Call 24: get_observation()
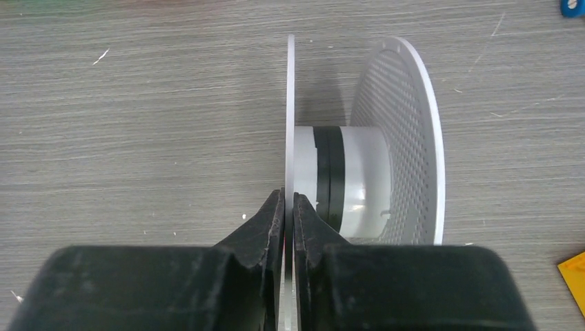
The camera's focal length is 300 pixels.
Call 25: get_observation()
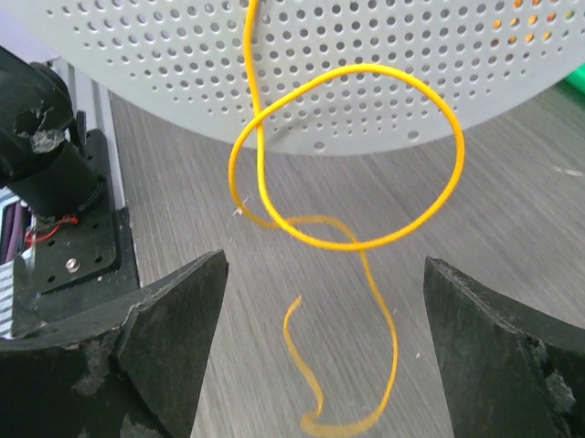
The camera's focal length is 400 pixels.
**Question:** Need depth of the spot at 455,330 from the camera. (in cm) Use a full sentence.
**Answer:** The camera sees the spot at 455,330 at a depth of 10.8 centimetres.

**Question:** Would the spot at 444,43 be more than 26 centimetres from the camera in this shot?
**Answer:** No

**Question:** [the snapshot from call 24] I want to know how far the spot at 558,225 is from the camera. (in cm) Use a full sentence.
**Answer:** The camera sees the spot at 558,225 at a depth of 31.3 centimetres.

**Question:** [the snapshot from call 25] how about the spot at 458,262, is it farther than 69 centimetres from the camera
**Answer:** No

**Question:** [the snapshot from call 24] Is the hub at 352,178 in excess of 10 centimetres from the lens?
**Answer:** Yes

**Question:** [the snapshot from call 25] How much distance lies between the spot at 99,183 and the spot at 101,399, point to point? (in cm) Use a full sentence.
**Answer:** Going straight from the spot at 99,183 to the spot at 101,399 covers 36.6 centimetres.

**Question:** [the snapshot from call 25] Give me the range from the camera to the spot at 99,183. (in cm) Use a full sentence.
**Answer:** The camera sees the spot at 99,183 at a depth of 40.0 centimetres.

